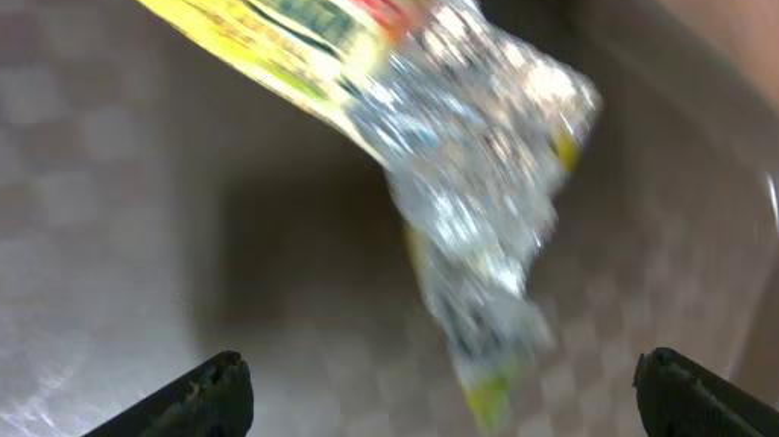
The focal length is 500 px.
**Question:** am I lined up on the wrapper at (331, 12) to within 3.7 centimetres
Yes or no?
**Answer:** No.

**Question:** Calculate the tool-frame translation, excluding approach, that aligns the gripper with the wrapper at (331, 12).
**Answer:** You'd move 0.03 metres to the left and 0.06 metres up.

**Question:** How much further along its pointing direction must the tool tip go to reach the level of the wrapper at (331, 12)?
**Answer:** Something like 0.06 metres.

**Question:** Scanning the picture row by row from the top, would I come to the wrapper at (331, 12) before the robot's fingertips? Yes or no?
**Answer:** Yes.

